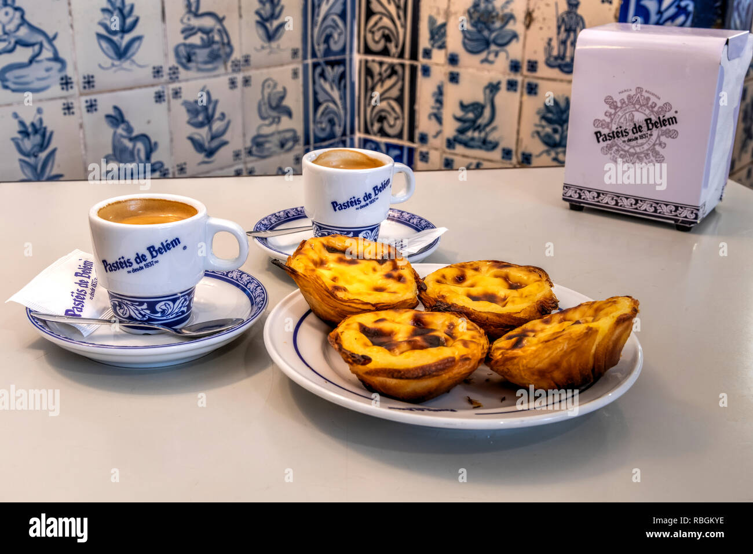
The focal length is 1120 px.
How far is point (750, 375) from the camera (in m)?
0.584
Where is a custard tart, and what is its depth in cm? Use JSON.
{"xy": [409, 350], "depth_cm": 51.9}
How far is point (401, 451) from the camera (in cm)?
51.6
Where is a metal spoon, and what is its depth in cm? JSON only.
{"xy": [178, 332], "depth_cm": 57.2}
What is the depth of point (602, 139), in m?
0.807
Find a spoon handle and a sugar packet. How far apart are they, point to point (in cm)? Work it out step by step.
Spoon handle: at (93, 320), depth ≈ 57.4 cm
Sugar packet: at (67, 292), depth ≈ 60.6 cm
Gap in the image plane ≈ 2.6 cm
Depth gap = 60.6 − 57.4 = 3.2 cm
Straight-line distance = √(gap in the image plane² + depth gap²) = √(2.6² + 3.2²) = 4.1 cm
